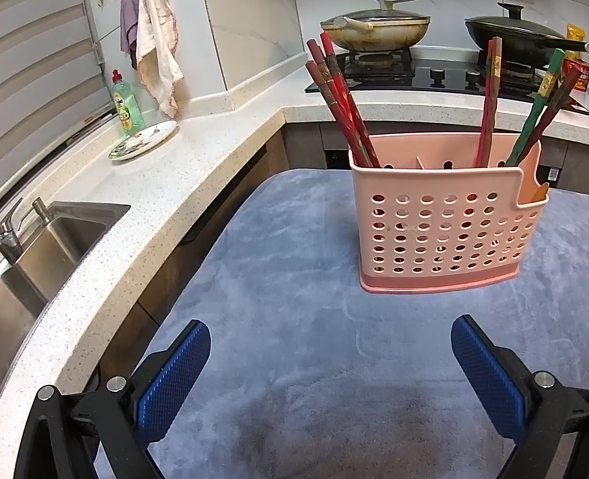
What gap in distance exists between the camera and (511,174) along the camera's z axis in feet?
0.584

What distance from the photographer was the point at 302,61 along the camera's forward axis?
1.014m

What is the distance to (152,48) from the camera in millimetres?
567

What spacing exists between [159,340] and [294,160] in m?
0.566

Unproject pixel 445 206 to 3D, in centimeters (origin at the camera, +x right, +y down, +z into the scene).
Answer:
(11.7, -2.5, 20.9)

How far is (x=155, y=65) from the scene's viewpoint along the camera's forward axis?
61.4 centimetres

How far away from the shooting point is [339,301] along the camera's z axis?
0.985 feet

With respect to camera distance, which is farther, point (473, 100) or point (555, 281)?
point (473, 100)

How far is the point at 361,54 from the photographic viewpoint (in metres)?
0.743

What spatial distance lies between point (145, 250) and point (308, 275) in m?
0.209

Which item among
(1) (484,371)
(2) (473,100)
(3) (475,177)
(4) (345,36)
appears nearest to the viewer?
(1) (484,371)

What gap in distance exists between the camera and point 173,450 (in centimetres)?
20.8

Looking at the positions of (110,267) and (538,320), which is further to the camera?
(110,267)

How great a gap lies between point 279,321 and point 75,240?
580 millimetres

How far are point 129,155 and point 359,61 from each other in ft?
2.259

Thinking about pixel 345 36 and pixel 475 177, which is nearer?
pixel 475 177

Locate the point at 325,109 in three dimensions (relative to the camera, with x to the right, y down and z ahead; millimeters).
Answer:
(62, -286, 606)

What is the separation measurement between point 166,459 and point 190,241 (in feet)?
0.993

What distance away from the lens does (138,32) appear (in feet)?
1.770

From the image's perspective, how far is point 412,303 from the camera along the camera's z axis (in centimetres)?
27.9

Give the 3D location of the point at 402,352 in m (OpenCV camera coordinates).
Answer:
(0.096, 0.104, 0.244)

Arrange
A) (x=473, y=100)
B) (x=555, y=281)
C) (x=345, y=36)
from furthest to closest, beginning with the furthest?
(x=345, y=36) → (x=473, y=100) → (x=555, y=281)

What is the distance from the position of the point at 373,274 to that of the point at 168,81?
0.679 meters
